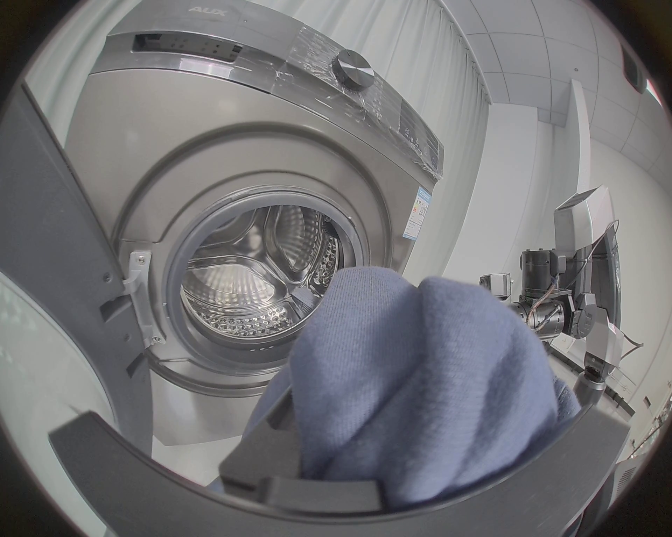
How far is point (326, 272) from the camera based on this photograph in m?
0.60

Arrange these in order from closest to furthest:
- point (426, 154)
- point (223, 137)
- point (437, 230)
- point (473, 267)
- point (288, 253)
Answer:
point (223, 137), point (426, 154), point (288, 253), point (437, 230), point (473, 267)

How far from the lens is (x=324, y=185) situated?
232 mm

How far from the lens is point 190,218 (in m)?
0.15

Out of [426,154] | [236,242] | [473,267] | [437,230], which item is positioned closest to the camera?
[426,154]

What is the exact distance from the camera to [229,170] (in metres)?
0.16

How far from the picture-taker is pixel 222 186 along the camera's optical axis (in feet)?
0.54

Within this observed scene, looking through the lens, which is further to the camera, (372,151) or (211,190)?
(372,151)

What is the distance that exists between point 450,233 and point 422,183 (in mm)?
1982

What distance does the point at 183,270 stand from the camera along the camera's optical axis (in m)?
0.17

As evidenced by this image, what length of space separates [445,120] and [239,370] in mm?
1923

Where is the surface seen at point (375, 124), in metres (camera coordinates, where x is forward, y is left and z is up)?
(0.211, -0.055, 0.201)

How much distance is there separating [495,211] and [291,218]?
2.52 metres

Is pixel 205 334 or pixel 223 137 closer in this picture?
pixel 223 137

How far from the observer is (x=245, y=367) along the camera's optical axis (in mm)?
278

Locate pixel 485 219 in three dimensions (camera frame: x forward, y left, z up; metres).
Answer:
(1.855, -1.891, 0.608)

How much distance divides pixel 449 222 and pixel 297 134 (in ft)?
6.83

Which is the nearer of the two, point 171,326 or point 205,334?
point 171,326

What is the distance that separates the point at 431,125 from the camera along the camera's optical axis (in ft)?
3.34

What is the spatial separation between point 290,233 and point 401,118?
422mm

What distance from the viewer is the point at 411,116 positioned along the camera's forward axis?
9.70 inches

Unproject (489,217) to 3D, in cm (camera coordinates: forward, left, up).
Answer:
(182.1, -192.5, 63.5)

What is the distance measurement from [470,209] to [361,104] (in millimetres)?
2547
